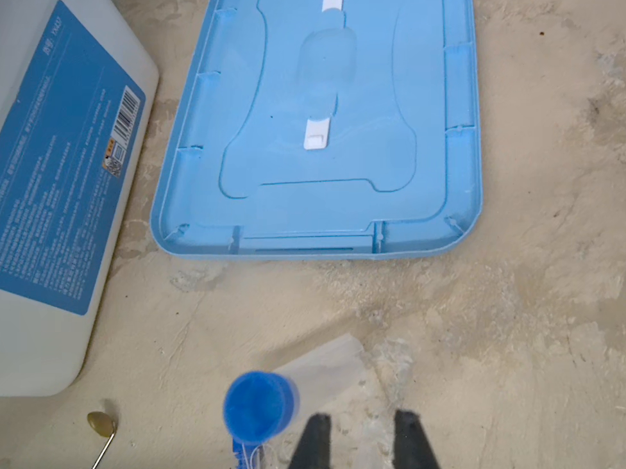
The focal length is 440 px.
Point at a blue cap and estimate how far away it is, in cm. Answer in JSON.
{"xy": [260, 402], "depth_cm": 11.1}
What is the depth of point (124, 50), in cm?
35.9
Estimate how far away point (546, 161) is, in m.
0.298
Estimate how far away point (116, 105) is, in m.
0.346
